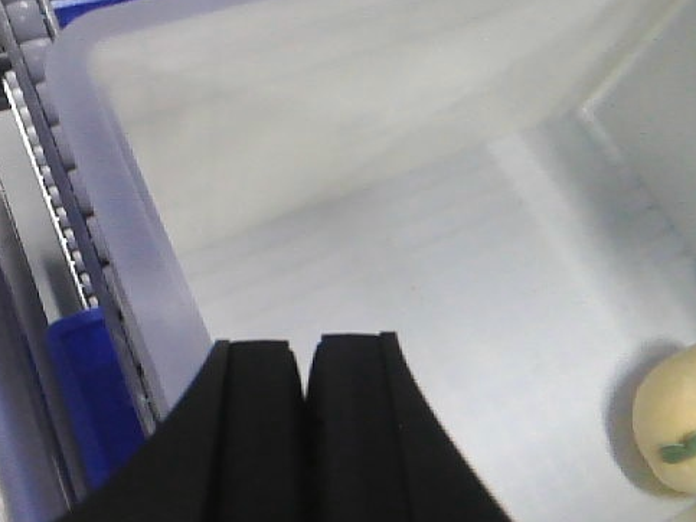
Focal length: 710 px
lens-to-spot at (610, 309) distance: 0.478m.
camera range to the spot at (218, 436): 0.089m.
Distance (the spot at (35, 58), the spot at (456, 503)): 0.484m.
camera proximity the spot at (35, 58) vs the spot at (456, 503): The spot at (456, 503).
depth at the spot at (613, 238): 0.500m.
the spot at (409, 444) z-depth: 0.088m.
